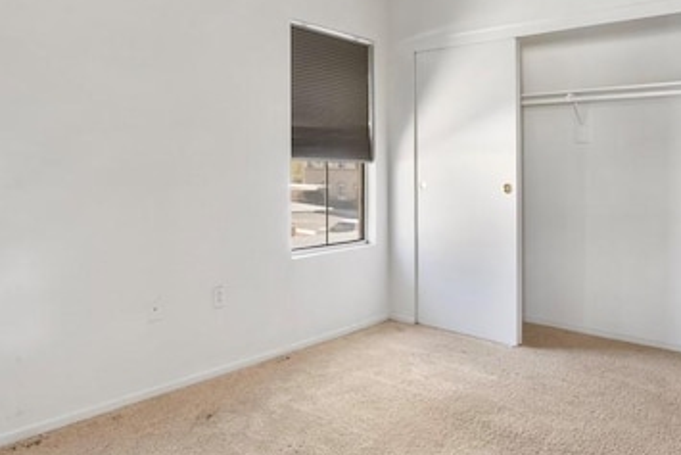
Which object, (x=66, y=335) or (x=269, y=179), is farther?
(x=269, y=179)

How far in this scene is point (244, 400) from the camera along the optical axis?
9.94ft

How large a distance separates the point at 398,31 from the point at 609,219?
1.99m

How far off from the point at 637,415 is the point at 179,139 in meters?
2.64

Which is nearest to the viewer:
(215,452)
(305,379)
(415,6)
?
(215,452)

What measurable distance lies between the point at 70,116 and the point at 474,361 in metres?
2.69

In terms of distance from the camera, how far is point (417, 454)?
256cm

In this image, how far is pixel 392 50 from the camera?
4328mm

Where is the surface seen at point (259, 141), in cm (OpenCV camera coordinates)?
(-49, -53, 343)

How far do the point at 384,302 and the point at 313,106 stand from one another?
1.63m

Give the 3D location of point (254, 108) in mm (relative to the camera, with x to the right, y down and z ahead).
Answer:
(-519, -713, 3369)

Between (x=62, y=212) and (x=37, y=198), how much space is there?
0.13m

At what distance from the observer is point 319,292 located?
3932 mm

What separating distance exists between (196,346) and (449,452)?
1.42 meters

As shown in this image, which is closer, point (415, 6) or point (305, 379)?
point (305, 379)

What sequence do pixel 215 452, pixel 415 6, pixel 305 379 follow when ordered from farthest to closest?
pixel 415 6 > pixel 305 379 > pixel 215 452

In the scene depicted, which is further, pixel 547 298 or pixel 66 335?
pixel 547 298

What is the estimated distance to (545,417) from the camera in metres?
2.94

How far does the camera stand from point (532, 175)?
14.4 feet

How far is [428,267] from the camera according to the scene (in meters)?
4.36

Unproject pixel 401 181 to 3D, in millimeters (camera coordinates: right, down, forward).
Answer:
(454, -361, 4405)

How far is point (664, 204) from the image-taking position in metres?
3.87

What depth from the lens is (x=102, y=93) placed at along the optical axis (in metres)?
2.65
